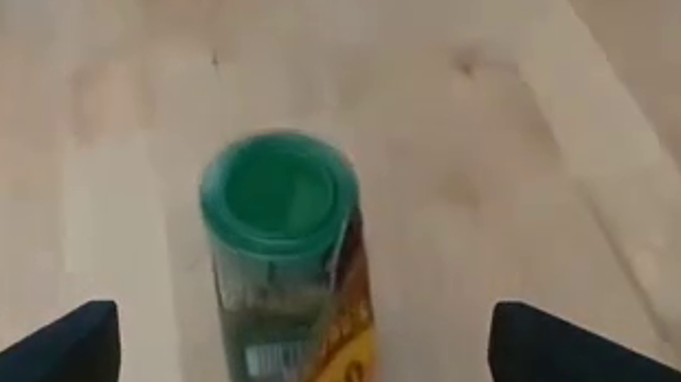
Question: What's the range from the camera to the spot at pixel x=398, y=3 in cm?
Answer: 41.1

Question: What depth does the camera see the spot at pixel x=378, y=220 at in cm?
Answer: 32.2

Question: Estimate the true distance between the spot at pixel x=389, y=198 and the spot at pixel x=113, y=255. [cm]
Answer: 12.6

